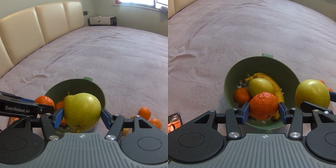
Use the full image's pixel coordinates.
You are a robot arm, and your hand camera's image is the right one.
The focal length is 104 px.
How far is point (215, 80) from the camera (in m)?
0.30
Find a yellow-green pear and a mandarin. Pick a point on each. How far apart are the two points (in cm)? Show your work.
Yellow-green pear: at (260, 86), depth ~ 25.1 cm
Mandarin: at (241, 95), depth ~ 25.9 cm
Offset in the image plane ~ 5.4 cm
Depth offset = 25.9 - 25.1 = 0.8 cm
Straight-line distance = sqrt(offset in the image plane**2 + depth offset**2) = sqrt(5.4**2 + 0.8**2) = 5.5 cm
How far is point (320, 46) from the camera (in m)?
0.55
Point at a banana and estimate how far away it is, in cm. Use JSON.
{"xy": [277, 87], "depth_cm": 30.2}
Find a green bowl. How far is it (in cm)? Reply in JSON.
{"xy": [231, 76], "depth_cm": 24.8}
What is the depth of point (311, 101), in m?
0.15
